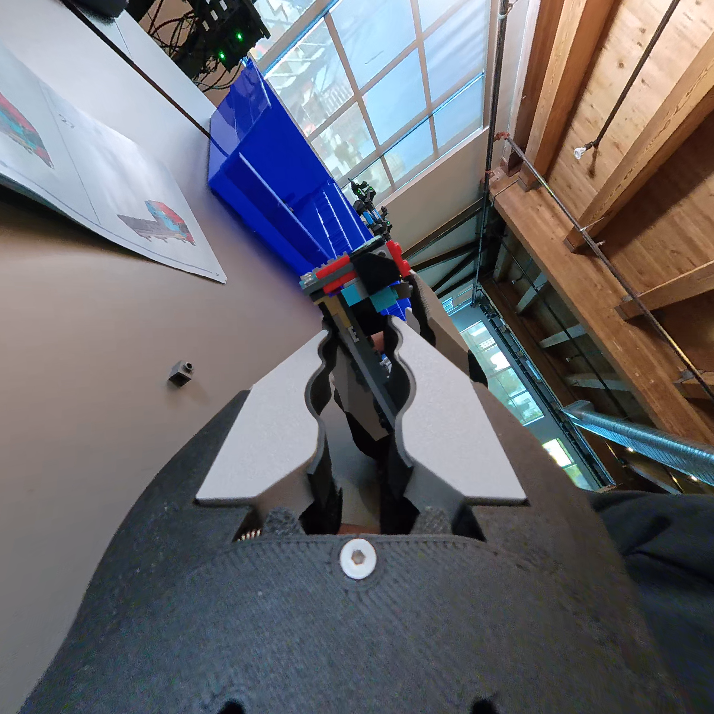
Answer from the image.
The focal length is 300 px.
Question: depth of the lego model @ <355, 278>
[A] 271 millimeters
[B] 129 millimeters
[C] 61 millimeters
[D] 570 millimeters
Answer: [B]

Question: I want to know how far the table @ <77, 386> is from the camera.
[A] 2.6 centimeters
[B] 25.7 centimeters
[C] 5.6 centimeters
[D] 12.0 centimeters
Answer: [D]

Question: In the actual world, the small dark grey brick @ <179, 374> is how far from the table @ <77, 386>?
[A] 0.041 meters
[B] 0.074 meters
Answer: [A]

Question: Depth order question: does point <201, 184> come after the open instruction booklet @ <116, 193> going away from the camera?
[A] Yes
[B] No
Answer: [A]

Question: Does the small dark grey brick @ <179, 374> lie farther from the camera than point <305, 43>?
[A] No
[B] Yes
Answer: [A]

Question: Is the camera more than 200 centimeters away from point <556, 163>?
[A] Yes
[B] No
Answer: [A]

